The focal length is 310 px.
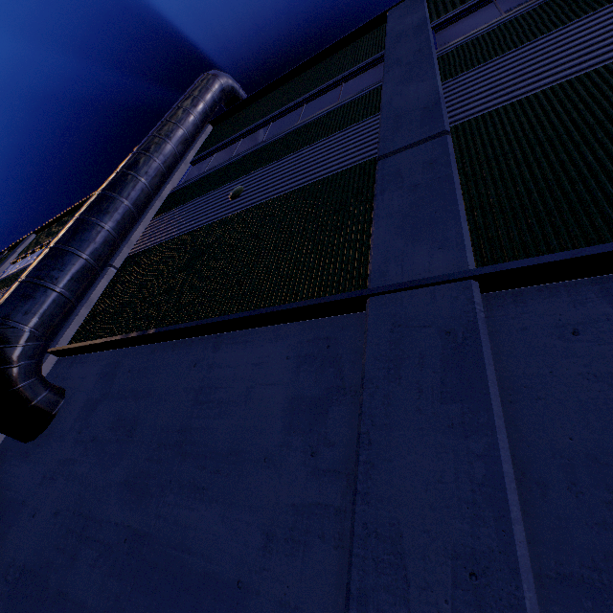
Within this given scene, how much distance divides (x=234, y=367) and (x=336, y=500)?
6.36 ft

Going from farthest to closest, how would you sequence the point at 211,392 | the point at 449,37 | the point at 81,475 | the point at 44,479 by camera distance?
the point at 449,37
the point at 44,479
the point at 81,475
the point at 211,392

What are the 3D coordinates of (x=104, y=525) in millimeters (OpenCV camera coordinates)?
(-2194, 2382, 3336)

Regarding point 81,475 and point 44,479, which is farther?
point 44,479

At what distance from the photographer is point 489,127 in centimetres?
395

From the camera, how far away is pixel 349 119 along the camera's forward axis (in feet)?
20.5

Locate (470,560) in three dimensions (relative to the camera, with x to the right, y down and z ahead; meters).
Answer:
(0.89, 1.38, 1.66)

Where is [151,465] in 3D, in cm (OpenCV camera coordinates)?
(-176, 182, 349)

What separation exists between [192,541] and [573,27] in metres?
7.81

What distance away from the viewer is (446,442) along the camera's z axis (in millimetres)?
2031

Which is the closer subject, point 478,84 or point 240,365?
point 240,365

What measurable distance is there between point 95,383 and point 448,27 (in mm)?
10132

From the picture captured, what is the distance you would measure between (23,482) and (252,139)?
925 cm

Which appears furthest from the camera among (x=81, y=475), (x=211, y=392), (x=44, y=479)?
(x=44, y=479)

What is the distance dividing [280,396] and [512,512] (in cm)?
205

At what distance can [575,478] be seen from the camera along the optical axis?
1.80 m

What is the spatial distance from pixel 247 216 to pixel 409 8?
7.15m

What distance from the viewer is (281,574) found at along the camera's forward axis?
2254 mm

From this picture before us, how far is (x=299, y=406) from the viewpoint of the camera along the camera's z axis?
2.99 metres

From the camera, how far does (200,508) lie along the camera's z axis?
9.46ft

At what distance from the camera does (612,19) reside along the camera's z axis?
3.97 meters

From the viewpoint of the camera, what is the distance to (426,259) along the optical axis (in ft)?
9.76
